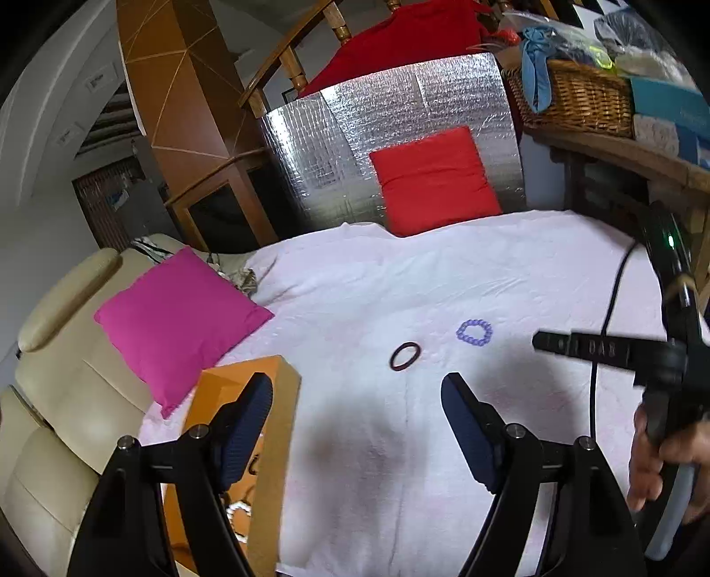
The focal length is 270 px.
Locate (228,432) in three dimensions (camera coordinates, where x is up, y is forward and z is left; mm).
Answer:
(-40, 73, 40)

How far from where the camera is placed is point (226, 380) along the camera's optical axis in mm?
470

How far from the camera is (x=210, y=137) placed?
2.578ft

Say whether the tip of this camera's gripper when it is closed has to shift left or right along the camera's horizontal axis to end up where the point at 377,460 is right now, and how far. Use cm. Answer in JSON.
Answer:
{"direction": "right", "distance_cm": 2.8}

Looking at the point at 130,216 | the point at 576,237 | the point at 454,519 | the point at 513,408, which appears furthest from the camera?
the point at 130,216

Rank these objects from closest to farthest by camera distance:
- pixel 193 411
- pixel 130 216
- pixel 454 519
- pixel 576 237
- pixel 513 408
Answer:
1. pixel 454 519
2. pixel 513 408
3. pixel 193 411
4. pixel 576 237
5. pixel 130 216

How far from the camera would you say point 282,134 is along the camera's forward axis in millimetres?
942

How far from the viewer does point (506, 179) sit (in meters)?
0.895

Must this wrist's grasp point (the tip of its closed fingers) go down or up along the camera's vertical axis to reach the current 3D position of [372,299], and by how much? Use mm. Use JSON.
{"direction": "up", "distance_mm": 46}

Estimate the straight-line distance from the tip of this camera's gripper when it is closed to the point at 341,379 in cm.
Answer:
30.7

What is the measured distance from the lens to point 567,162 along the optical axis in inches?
30.09

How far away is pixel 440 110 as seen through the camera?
0.800 meters

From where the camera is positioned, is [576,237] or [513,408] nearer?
[513,408]

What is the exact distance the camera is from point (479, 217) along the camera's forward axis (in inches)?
31.48

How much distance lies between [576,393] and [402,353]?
0.274 metres

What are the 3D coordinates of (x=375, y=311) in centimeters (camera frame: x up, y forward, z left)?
(-1.4, 53.5, -4.1)

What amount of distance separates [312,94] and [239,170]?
41.0 cm

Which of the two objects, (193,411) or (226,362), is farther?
(226,362)

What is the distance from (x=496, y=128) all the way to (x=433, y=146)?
11.13 inches

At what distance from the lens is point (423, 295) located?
1.715ft

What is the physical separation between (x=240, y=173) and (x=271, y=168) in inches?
8.24

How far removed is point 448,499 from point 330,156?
1129 millimetres

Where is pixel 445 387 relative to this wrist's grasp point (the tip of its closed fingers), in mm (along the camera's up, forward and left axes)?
(0, -24, -39)

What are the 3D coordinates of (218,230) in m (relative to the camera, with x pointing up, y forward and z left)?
(0.319, 1.033, 0.578)

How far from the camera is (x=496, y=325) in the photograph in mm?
389

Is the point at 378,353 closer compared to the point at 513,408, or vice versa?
the point at 513,408

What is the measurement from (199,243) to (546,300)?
1.266 meters
